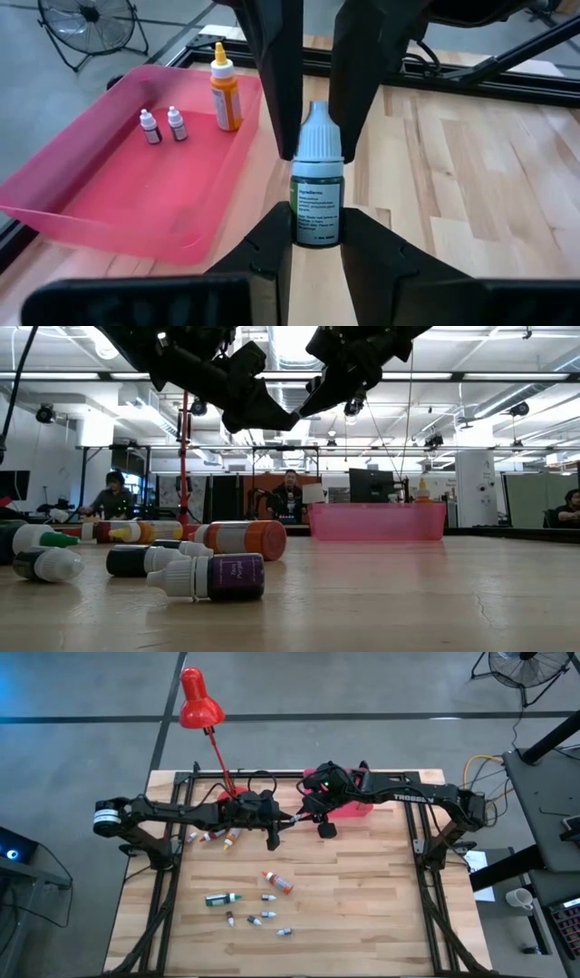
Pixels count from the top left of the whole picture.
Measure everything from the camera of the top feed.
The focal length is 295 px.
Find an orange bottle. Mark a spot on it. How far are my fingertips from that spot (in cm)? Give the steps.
Where the fingertips would meet: at (320, 217), depth ~ 11.0 cm
Orange bottle: at (223, 90), depth ~ 37.4 cm
Forward = object depth - fingertip depth = 37.4 - 11.0 = 26.4 cm
Right of the fingertips ~ -9.8 cm
Down from the fingertips ~ -11.4 cm
Distance = sqrt(forward**2 + right**2 + down**2) = sqrt(26.4**2 + (-9.8)**2 + (-11.4)**2) = 30.4 cm
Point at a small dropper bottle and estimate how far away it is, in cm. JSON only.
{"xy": [317, 181], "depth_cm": 9.4}
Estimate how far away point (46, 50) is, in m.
2.38
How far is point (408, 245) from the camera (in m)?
0.07
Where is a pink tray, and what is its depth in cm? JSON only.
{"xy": [119, 172], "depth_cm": 36.0}
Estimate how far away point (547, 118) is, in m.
0.47
